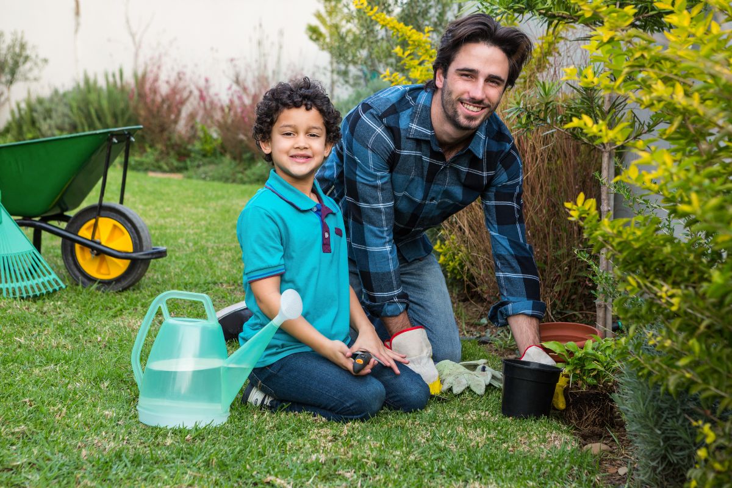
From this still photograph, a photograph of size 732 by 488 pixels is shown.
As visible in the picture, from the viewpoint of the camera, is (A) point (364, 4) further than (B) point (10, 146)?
Yes

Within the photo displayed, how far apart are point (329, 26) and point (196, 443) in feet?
31.8

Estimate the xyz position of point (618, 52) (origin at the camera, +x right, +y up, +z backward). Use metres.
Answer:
(0.57, 0.43, -1.48)

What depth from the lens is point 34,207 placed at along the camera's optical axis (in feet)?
11.6

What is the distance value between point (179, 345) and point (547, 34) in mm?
2442

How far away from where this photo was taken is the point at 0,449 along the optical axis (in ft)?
5.81

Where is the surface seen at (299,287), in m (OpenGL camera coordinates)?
(-0.23, -0.15, -2.23)

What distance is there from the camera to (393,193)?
2713mm

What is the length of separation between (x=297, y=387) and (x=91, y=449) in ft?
2.13

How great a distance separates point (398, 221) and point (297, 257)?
0.74m

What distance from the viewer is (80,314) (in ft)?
10.4

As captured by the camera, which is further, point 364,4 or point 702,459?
point 364,4

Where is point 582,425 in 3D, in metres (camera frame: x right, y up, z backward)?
(0.74, -0.62, -2.24)

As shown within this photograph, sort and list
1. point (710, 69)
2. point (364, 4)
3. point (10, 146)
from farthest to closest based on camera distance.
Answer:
point (364, 4), point (10, 146), point (710, 69)

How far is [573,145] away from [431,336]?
124cm

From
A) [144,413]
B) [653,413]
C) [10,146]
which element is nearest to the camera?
[653,413]

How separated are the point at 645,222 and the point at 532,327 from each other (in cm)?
119

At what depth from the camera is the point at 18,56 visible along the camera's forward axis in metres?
12.5

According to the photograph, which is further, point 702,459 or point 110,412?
point 110,412

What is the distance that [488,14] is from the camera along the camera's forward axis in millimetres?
2594

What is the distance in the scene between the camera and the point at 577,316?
11.1 feet

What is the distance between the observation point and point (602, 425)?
225 cm

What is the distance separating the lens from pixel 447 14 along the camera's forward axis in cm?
836
